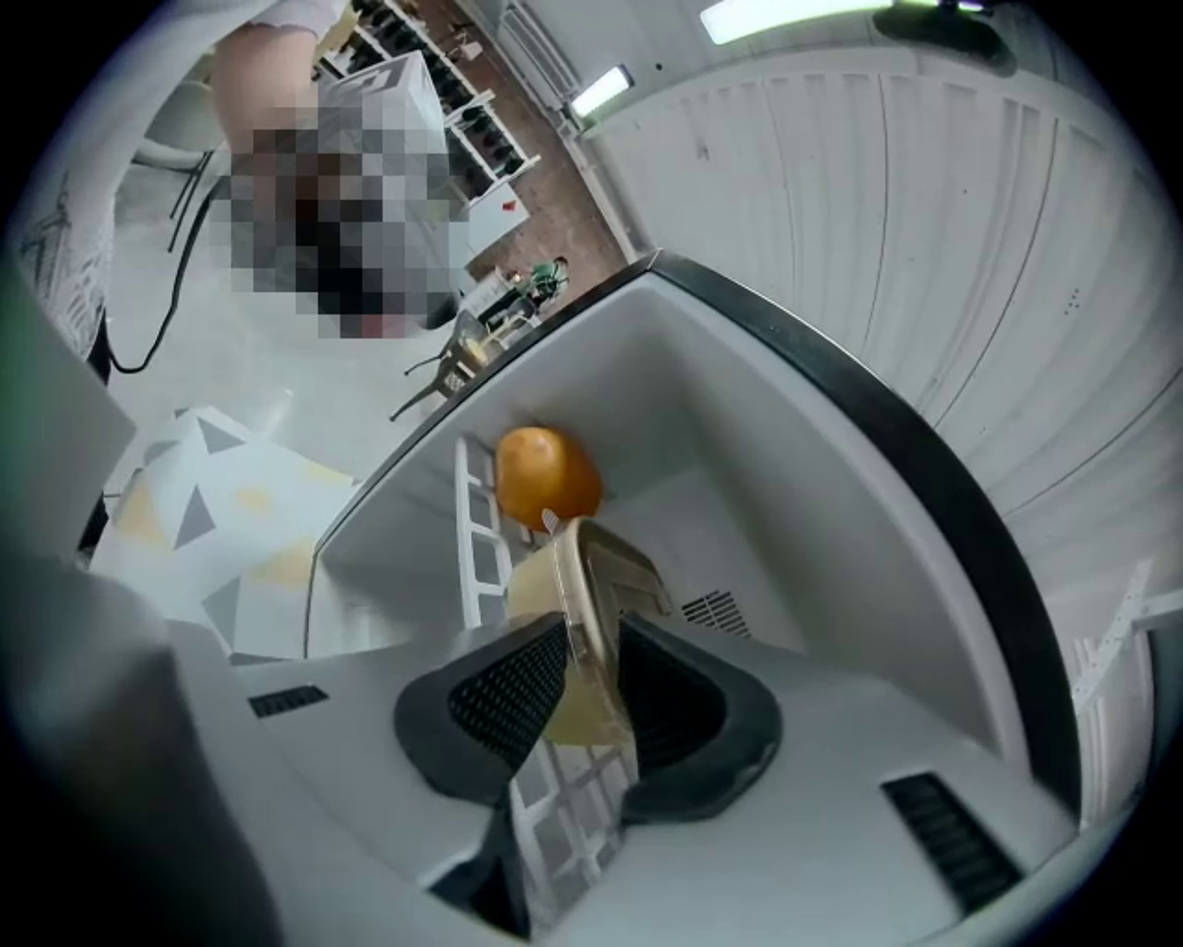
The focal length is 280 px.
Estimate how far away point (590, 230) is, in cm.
349.3
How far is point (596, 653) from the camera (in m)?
0.101
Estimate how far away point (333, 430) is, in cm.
105.7
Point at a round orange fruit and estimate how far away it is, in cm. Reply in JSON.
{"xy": [546, 476], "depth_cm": 16.1}
